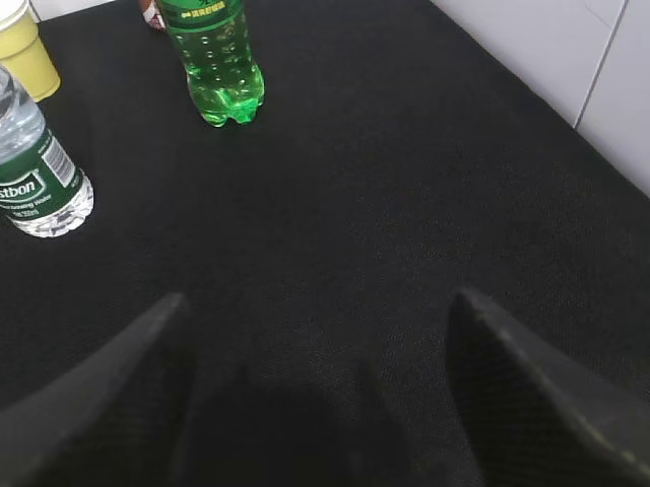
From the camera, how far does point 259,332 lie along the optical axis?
27.7 centimetres

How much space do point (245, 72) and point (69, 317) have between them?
202 mm

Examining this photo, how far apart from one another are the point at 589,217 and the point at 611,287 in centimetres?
5.0

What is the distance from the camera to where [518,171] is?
0.34m

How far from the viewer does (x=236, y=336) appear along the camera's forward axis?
0.906 feet

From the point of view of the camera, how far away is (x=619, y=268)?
0.942 ft

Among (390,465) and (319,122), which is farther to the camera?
(319,122)

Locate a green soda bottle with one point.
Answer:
[212,60]

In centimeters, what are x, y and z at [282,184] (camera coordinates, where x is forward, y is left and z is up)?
(34.3, 3.1, 2.8)

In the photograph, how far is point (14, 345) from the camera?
28.0 centimetres

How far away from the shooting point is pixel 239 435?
0.800 ft

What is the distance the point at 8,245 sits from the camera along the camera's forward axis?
1.065 feet

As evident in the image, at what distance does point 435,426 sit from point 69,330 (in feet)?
0.67

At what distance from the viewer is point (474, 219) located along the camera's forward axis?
0.31 metres

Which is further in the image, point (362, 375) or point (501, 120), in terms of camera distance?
point (501, 120)

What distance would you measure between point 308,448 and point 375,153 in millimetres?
200

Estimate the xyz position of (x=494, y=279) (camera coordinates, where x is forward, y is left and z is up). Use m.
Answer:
(0.288, -0.096, -0.031)
